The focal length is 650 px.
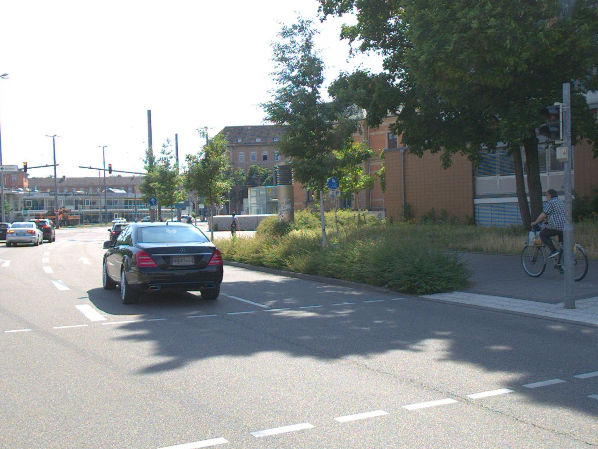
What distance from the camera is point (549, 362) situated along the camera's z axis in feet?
22.7

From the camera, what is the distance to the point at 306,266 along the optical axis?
58.4 feet

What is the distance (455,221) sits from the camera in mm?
32174

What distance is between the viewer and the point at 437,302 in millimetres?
12000

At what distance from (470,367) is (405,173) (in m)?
34.0

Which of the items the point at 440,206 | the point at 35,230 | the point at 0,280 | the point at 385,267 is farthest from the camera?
the point at 35,230

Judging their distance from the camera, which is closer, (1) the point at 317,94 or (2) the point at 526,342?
(2) the point at 526,342

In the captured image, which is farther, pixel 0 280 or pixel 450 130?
pixel 450 130

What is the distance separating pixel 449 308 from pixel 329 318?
2324 millimetres

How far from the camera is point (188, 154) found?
2820cm

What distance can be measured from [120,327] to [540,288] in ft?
26.2

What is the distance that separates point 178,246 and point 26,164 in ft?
159

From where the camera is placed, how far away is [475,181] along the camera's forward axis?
3685cm

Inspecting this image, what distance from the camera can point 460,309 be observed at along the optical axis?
36.0 feet

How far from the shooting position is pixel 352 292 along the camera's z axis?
13830mm

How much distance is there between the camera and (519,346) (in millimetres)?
7834

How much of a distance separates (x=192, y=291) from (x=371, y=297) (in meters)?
3.57

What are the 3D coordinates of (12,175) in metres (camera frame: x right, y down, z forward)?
(-23.90, -3.94, 54.71)

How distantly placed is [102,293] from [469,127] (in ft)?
44.3

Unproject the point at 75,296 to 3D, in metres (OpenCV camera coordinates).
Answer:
(-4.77, 1.46, 13.97)

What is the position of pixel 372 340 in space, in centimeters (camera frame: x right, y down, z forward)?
(94, 141, 833)

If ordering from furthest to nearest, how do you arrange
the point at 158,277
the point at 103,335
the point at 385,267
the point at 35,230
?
the point at 35,230 > the point at 385,267 > the point at 158,277 > the point at 103,335

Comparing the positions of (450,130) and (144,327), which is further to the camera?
(450,130)
